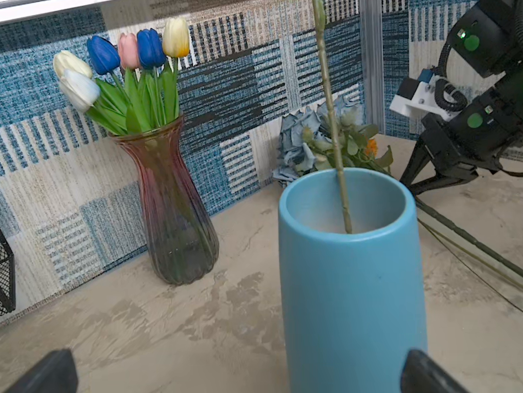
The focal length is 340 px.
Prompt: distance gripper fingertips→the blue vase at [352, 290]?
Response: The blue vase at [352, 290] is 88 mm away.

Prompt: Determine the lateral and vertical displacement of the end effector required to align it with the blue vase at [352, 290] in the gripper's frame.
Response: Move the gripper 55 mm to the right and 32 mm down.

